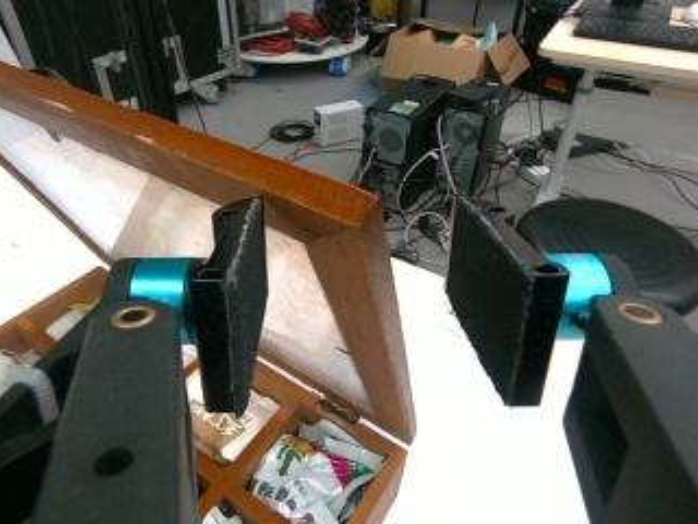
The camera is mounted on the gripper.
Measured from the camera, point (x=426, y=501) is 27.6 centimeters away.
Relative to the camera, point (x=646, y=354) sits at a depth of 6.7 centimeters.
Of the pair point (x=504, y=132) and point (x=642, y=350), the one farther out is point (x=504, y=132).
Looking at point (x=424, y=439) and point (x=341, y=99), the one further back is point (x=341, y=99).
